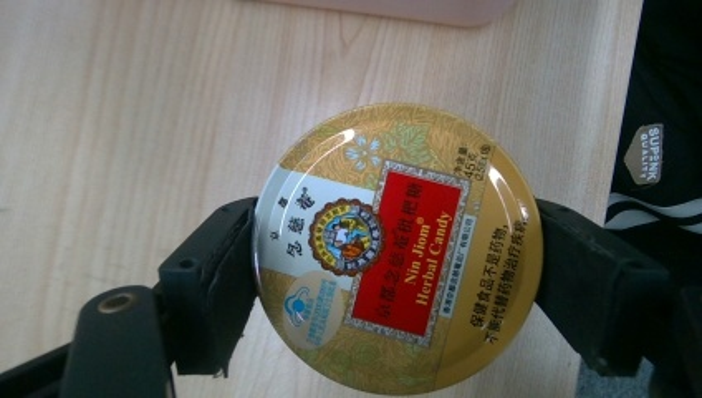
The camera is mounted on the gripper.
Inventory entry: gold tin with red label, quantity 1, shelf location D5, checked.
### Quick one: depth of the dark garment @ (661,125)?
0.217 m

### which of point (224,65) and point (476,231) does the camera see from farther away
point (224,65)

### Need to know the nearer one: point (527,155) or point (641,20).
point (527,155)

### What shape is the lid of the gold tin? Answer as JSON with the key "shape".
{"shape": "round"}

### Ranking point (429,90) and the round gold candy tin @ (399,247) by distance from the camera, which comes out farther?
point (429,90)

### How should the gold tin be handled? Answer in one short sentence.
Grip it gently by its sides so it doesn't dent or slip.

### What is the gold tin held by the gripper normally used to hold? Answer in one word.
Candy

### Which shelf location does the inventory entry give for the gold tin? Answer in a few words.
Shelf location D5

